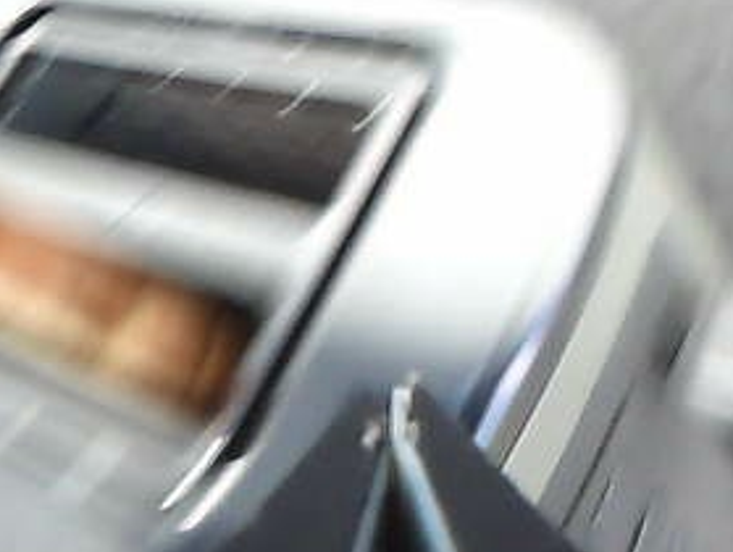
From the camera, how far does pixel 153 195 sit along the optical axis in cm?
27.3

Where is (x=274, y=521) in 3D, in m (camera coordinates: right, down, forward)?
(-0.007, 0.020, 0.098)

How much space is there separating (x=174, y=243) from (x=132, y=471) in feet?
0.172

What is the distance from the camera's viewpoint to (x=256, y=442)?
0.223 metres

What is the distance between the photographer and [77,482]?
241 mm

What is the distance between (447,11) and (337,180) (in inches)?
1.78

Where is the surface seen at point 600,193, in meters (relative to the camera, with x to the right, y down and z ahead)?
(0.043, -0.015, 0.216)

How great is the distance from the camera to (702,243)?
0.827 feet

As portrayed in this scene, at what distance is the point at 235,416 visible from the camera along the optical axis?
0.747 feet

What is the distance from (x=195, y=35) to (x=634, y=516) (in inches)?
6.11

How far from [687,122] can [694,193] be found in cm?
3.2

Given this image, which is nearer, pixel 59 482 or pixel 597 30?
pixel 59 482

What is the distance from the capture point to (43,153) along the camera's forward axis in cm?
30.3

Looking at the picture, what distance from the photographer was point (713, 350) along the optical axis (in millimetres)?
244

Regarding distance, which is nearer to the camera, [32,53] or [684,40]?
[32,53]

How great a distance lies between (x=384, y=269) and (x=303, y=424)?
0.109 ft

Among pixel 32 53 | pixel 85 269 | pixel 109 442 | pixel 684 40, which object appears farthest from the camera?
pixel 684 40

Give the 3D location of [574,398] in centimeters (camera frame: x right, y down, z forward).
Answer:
(3.8, 2.2, 21.9)

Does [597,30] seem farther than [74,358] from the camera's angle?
Yes

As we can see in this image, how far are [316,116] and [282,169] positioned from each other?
0.047 ft

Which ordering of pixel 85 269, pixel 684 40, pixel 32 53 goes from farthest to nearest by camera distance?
1. pixel 684 40
2. pixel 32 53
3. pixel 85 269

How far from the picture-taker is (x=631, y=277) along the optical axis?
0.225 m

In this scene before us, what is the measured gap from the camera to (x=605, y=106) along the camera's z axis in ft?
0.734
